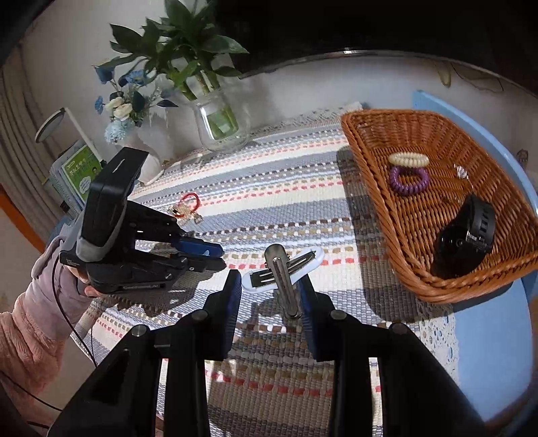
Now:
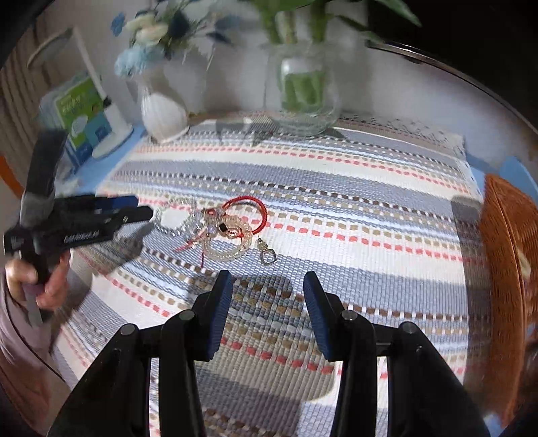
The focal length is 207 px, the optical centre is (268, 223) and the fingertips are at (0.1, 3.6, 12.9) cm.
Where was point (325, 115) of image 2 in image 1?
[242, 133]
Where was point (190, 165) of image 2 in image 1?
[163, 191]
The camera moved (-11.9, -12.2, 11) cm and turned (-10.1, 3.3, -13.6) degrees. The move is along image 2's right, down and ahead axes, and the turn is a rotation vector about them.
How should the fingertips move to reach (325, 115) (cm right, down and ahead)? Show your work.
In image 1: (242, 133)
Lens distortion: too large to triangulate
Depth ≈ 28.1 cm
Right of the camera ≈ 8.9 cm
Down from the camera ≈ -16.8 cm
Offset = (right, down, depth) - fingertips = (8.9, -16.8, 28.1) - (0.1, 3.6, 12.9) = (8.8, -20.4, 15.2) cm
Would closing now pinch that exact spot? no
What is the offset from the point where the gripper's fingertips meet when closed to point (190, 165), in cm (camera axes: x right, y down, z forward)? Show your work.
In image 1: (163, 191)
Lens distortion: too large to triangulate
Depth ≈ 30.4 cm
Right of the camera ≈ -12.5 cm
Down from the camera ≈ -9.2 cm
Offset = (right, down, depth) - fingertips = (-12.5, -9.2, 30.4) - (0.1, 3.6, 12.9) = (-12.6, -12.8, 17.5) cm
Would closing now pinch that exact spot? no
